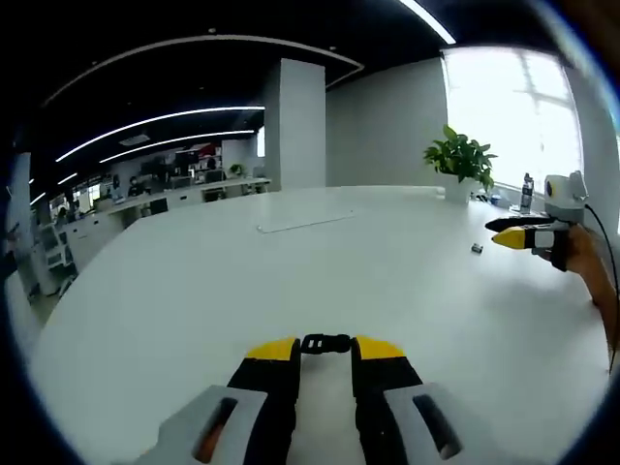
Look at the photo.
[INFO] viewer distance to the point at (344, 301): 18.7 centimeters.
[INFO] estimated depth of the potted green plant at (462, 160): 69.3 centimeters.
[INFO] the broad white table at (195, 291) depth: 19.7 centimeters.
